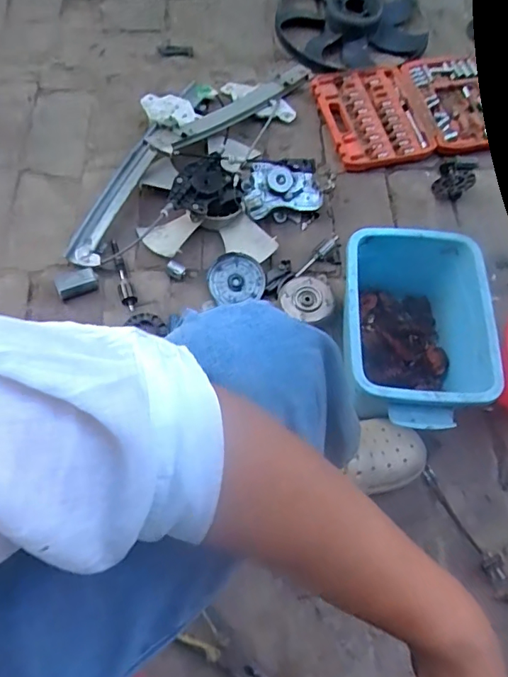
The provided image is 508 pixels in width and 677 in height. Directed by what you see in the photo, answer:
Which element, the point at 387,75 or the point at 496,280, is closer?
the point at 496,280

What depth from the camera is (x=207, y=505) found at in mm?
240

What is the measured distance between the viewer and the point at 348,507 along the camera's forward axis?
0.829 feet

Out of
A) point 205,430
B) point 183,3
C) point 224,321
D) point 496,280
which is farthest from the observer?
point 183,3

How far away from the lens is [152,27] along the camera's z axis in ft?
3.587

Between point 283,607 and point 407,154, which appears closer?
point 283,607

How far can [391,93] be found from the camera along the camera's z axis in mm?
1017

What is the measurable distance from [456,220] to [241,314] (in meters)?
0.785

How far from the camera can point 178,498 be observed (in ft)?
0.770

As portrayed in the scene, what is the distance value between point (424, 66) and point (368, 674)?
3.552 ft

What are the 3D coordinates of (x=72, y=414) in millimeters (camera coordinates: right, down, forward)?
(-72, 30, 201)

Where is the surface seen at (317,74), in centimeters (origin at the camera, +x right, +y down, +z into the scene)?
(12.7, -53.2, 102.9)

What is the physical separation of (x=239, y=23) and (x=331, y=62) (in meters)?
0.241

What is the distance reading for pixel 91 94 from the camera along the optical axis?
1023 millimetres

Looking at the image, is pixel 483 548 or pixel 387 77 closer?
pixel 483 548

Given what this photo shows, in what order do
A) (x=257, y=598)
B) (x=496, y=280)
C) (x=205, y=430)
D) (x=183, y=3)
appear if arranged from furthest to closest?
(x=183, y=3)
(x=496, y=280)
(x=257, y=598)
(x=205, y=430)

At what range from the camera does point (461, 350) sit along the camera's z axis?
2.396 feet

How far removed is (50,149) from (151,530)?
94.3 cm

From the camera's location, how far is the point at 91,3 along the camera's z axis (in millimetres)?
1108

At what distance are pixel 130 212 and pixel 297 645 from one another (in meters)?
0.742

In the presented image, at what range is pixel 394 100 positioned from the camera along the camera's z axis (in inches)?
39.79

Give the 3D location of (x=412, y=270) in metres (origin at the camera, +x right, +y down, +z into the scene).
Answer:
(0.252, -0.108, 0.811)
